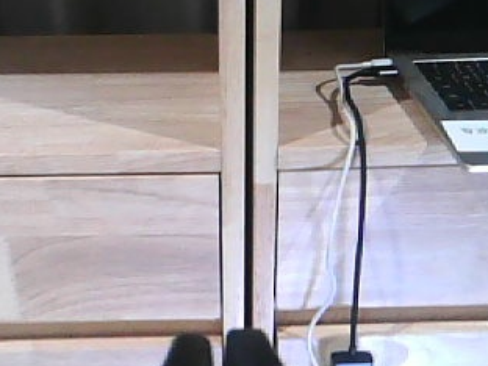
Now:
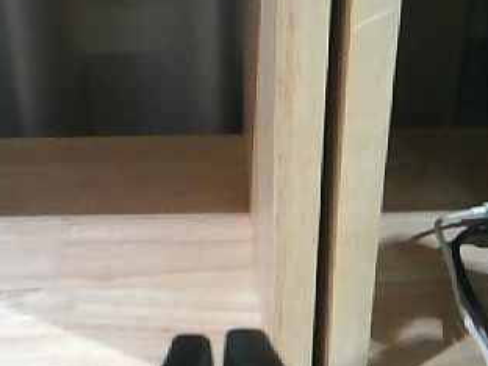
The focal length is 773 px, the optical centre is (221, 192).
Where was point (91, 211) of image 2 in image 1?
[110, 71]
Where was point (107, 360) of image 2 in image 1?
[124, 132]
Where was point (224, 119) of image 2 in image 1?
[204, 23]
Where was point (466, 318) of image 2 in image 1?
[344, 109]
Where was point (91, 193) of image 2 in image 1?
[110, 63]
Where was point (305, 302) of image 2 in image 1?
[238, 75]
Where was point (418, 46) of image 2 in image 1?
out of view
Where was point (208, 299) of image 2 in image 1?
[187, 108]
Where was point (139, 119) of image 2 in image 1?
[142, 30]
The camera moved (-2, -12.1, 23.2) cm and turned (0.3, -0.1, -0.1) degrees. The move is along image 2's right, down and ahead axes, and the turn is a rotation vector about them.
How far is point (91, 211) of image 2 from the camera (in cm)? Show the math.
In image 1: (110, 71)
Lens distortion: small
Corrected for the turn = (110, 71) rotated by (-0.3, 0.1, 0.1) degrees = (112, 75)
Parallax in y = 75 − 211 = -136 px
Pixels from centre = 75 − 192 = -117 px
Depth = (focal length × move down − pixels from centre × move ahead) ÷ parallax = (773 × (-12.1) − (-117) × 23.2) ÷ (-136) = (-9353.3 − (-2714.4)) ÷ (-136) = -6638.9 ÷ (-136) = 48.8 cm
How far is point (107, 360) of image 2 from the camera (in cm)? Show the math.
In image 1: (124, 132)
Lens distortion: small
Corrected for the turn = (124, 132) rotated by (-0.3, 0.1, 0.1) degrees = (126, 136)
Parallax in y = 136 − 360 = -224 px
Pixels from centre = 136 − 192 = -56 px
Depth = (focal length × move down − pixels from centre × move ahead) ÷ parallax = (773 × (-12.1) − (-56) × 23.2) ÷ (-224) = (-9353.3 − (-1299.2)) ÷ (-224) = -8054.1 ÷ (-224) = 36.0 cm
